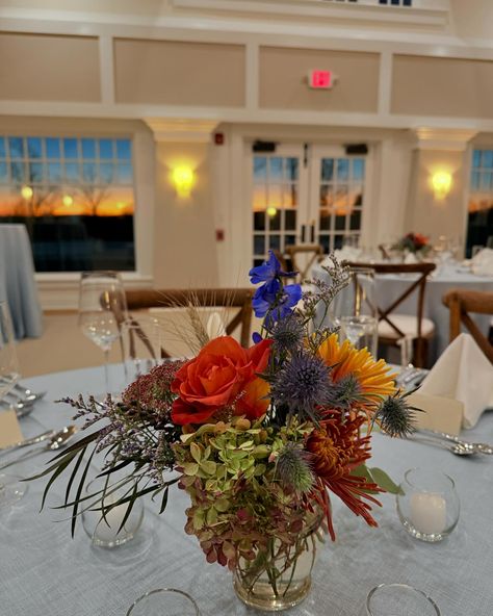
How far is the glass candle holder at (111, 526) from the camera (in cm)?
60.6
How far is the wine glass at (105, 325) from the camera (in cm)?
114.1
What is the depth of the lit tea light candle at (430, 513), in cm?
60.4
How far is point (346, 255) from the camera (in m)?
4.023
